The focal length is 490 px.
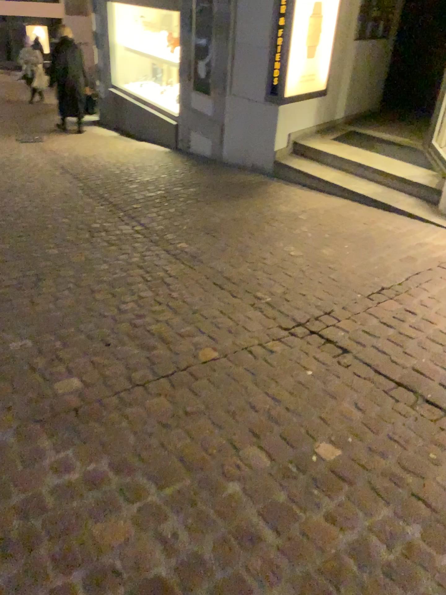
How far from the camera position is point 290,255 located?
3.38 m

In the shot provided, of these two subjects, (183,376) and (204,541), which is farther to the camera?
(183,376)

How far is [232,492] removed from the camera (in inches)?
60.2

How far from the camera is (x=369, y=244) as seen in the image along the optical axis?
354 centimetres

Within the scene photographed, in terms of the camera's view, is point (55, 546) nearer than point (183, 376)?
Yes

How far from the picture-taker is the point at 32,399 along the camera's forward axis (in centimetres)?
190

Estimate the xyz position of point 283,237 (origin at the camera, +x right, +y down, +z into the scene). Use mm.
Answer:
(458, -403, 3678)

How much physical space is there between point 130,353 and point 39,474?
2.52ft

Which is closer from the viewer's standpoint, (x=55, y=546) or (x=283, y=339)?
(x=55, y=546)

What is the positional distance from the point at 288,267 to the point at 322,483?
1.80 metres

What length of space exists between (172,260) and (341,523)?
2167 millimetres

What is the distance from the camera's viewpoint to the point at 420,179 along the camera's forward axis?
4.30 meters

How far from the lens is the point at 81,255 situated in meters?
3.32

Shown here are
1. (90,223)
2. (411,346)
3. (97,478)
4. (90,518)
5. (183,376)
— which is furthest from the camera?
(90,223)

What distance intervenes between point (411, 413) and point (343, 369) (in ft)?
1.19

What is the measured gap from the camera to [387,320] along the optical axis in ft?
8.55

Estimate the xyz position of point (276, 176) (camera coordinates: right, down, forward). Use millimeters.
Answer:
(549, -1155, 4969)

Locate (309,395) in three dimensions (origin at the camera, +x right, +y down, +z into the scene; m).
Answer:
(0.36, 0.43, 2.03)

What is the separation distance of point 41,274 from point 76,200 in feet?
5.98

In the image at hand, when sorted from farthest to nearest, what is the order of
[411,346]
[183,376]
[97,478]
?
[411,346] → [183,376] → [97,478]

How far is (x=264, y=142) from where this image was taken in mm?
4965

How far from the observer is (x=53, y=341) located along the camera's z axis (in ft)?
7.59

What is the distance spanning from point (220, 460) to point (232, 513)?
0.22 metres
